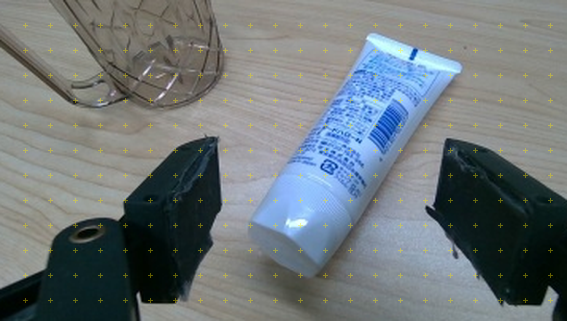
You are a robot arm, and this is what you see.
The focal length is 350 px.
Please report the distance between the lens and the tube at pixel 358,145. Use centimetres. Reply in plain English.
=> It's roughly 14.9 centimeters from the lens.
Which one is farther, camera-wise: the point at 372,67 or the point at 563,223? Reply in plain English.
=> The point at 372,67 is farther.
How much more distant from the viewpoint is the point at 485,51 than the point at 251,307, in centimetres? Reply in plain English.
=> Around 6.5 centimeters, I think.
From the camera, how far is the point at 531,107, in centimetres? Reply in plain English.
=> Estimated at 19.2 centimeters.
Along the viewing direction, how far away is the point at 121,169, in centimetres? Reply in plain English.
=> Close to 19.8 centimeters.
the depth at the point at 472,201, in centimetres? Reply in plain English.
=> Estimated at 8.3 centimeters.
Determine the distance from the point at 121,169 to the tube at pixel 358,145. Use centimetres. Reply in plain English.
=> About 13.3 centimeters, straight-line.
